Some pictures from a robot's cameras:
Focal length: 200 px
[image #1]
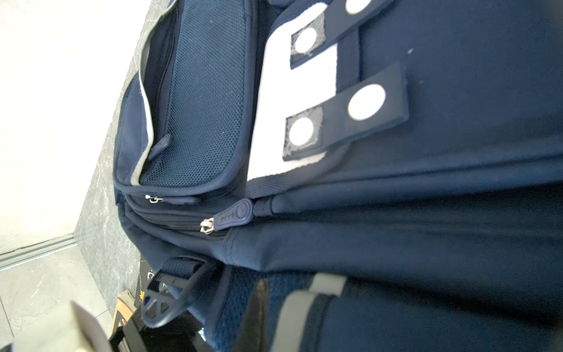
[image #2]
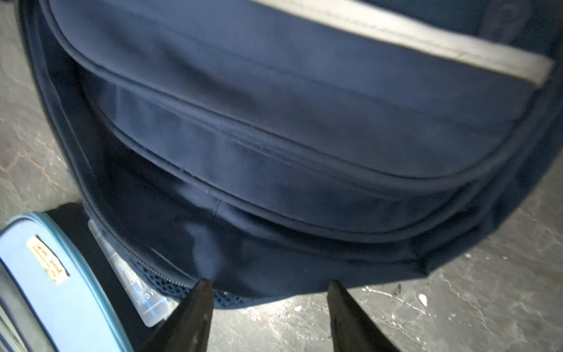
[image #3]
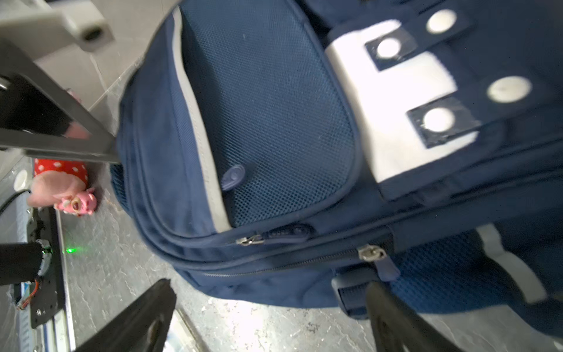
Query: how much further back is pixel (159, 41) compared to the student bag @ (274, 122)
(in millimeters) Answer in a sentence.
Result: The range offset of pixel (159, 41) beyond the student bag @ (274, 122) is 50mm.
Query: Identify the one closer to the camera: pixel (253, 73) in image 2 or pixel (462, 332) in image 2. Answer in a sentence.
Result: Depth-wise, of pixel (253, 73) in image 2 and pixel (462, 332) in image 2, the nearer is pixel (253, 73) in image 2.
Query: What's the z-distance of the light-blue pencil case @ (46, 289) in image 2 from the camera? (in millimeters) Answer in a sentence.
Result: The light-blue pencil case @ (46, 289) in image 2 appears at a camera distance of 203mm.
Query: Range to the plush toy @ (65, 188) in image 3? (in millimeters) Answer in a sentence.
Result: The camera sees the plush toy @ (65, 188) in image 3 at a depth of 325mm.
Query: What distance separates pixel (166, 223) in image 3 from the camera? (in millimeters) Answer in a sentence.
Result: The camera sees pixel (166, 223) in image 3 at a depth of 137mm.
